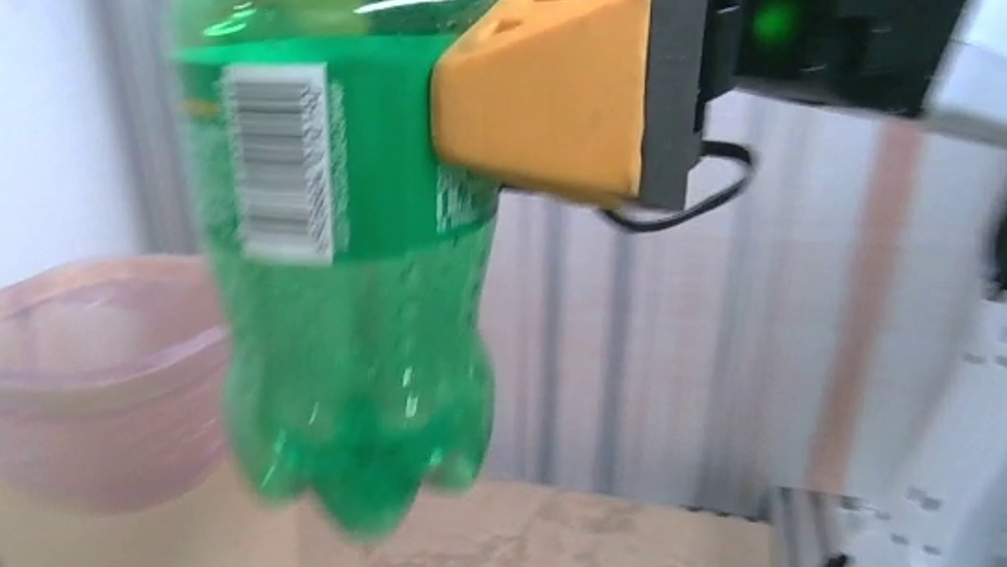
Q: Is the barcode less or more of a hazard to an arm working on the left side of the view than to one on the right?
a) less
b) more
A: b)
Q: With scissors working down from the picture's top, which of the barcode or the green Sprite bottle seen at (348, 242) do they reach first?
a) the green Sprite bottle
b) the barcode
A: b)
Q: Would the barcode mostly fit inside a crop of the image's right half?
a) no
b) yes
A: a)
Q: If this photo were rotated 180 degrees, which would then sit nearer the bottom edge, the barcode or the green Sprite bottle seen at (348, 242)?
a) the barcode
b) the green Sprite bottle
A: a)
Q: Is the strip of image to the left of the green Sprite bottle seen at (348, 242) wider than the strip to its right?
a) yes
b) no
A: b)
